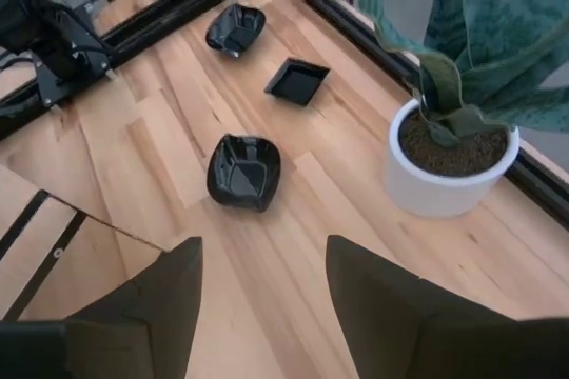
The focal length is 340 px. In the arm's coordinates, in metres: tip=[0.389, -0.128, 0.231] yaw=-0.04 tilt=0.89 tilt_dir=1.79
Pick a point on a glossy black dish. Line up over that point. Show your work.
Glossy black dish: at (243, 170)
Where the gripper would land: (324, 331)
Gap right in the image ≈ -0.065 m
Gap up in the image ≈ 0.163 m
Image right, in the arm's axes = (cos(yaw), sin(yaw)) = (cos(-0.04), sin(-0.04)) = (0.999, -0.040)
Image up, in the arm's axes = (-sin(yaw), cos(yaw)) = (0.040, 0.999)
Move = gap right × image right + gap up × image up = -0.065 × (0.999, -0.040) + 0.163 × (0.040, 0.999) = (-0.058, 0.165) m
Target = tip + move = (0.389, -0.128) + (-0.058, 0.165) = (0.331, 0.037) m
Distance to move = √((-0.058)² + 0.165²) = 0.175 m
Lined up before the move (within 0.02 m)? 0.175 ≥ 0.02, so no
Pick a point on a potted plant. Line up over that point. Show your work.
Potted plant: at (498, 42)
Where the gripper would land: (324, 331)
Gap right in the image ≈ 0.139 m
Gap up in the image ≈ 0.153 m
Image right, in the arm's axes = (cos(yaw), sin(yaw)) = (cos(-0.04), sin(-0.04)) = (0.999, -0.040)
Image up, in the arm's axes = (-sin(yaw), cos(yaw)) = (0.040, 0.999)
Move = gap right × image right + gap up × image up = 0.139 × (0.999, -0.040) + 0.153 × (0.040, 0.999) = (0.145, 0.147) m
Target = tip + move = (0.389, -0.128) + (0.145, 0.147) = (0.534, 0.019) m
Distance to move = √(0.145² + 0.147²) = 0.206 m
Lined up before the move (within 0.02 m)? 0.206 ≥ 0.02, so no
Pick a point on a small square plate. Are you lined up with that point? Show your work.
Small square plate: at (293, 85)
Where the gripper would land: (324, 331)
Gap right in the image ≈ -0.005 m
Gap up in the image ≈ 0.291 m
Image right, in the arm's axes = (cos(yaw), sin(yaw)) = (cos(-0.04), sin(-0.04)) = (0.999, -0.040)
Image up, in the arm's axes = (-sin(yaw), cos(yaw)) = (0.040, 0.999)
Move = gap right × image right + gap up × image up = -0.005 × (0.999, -0.040) + 0.291 × (0.040, 0.999) = (0.007, 0.291) m
Target = tip + move = (0.389, -0.128) + (0.007, 0.291) = (0.396, 0.163) m
Distance to move = √(0.007² + 0.291²) = 0.291 m
Lined up (within 0.02 m)? 0.291 ≥ 0.02, so no
